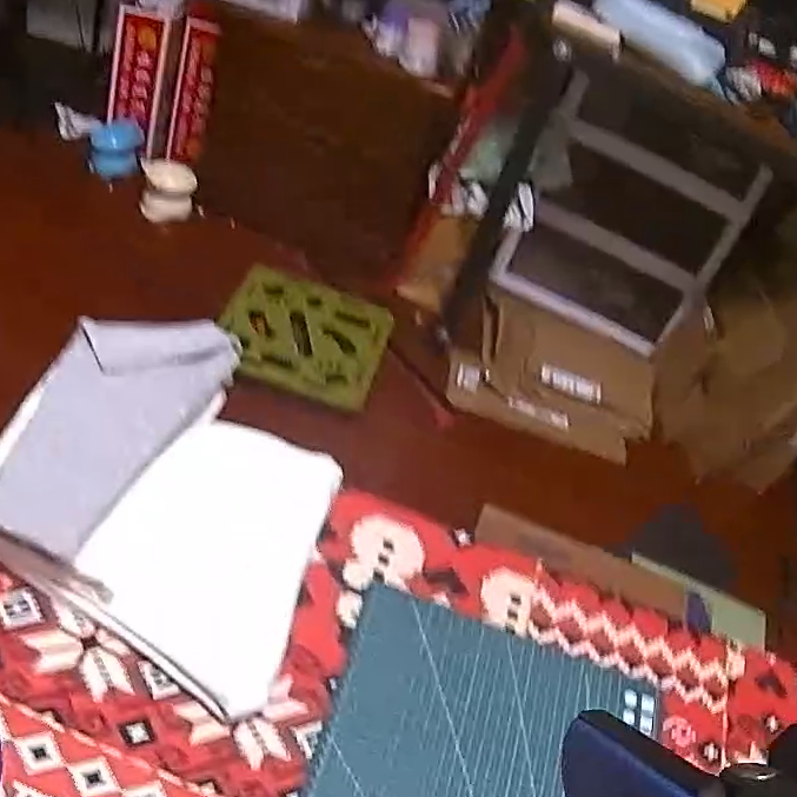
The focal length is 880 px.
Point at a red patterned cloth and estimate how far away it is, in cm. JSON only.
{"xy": [99, 755], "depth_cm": 60.3}
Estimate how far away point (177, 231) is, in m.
1.79
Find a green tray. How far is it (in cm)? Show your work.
Position in the image: (305, 337)
Edges: (221, 309), (380, 364)
Span in pixels = √((380 - 221)² + (364 - 309)²) = 168 px
Physical span ≈ 31.8 cm
Distance = focal length × physical span / span in pixels = 880 × 31.8 / 168 = 166.6 cm
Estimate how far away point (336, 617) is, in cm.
71.9
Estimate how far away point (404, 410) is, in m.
1.59
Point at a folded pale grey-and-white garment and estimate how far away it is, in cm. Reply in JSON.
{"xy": [158, 496], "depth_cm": 70.7}
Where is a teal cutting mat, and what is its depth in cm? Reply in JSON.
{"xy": [452, 778], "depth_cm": 65.0}
